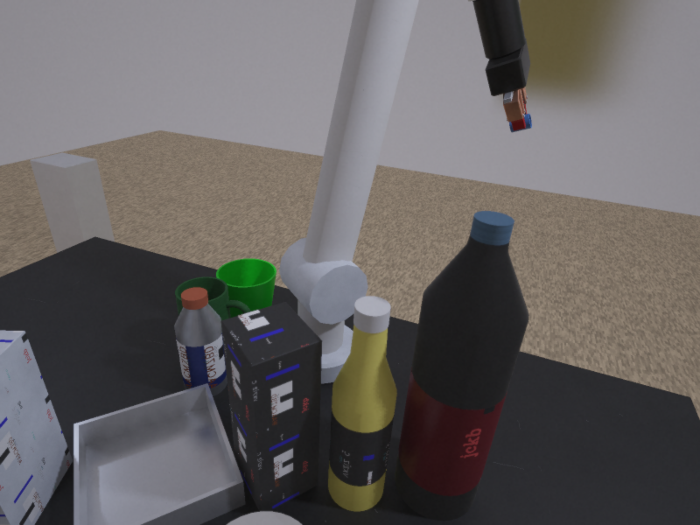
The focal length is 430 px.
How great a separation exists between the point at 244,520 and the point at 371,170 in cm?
38.4

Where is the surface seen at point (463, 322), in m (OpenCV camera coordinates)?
(0.087, 0.046, 0.332)

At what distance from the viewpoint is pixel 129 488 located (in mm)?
446

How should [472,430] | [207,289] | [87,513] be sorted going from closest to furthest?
[472,430] < [87,513] < [207,289]

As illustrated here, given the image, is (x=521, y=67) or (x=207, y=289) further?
(x=207, y=289)

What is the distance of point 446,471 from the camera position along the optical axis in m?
0.402

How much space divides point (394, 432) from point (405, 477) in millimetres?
91

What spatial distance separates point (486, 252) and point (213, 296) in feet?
1.441

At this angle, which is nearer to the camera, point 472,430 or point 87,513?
point 472,430

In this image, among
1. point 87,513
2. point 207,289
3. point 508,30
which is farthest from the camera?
point 207,289

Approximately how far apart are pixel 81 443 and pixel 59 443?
0.026 meters

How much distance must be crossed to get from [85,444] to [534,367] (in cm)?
60.1

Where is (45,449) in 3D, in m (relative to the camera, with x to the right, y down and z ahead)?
(-0.299, 0.183, 0.424)

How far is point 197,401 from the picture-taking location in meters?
0.537

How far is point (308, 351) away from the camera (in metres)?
0.369

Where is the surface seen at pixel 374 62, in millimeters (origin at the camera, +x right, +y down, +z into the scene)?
(26, -209, 452)

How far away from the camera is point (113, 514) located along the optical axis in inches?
16.60

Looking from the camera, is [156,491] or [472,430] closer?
[472,430]

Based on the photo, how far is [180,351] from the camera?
0.534 m

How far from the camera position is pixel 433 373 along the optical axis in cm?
36.4

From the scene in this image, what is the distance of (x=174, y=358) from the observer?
24.69 inches

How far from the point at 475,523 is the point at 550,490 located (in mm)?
101

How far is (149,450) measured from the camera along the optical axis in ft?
1.599
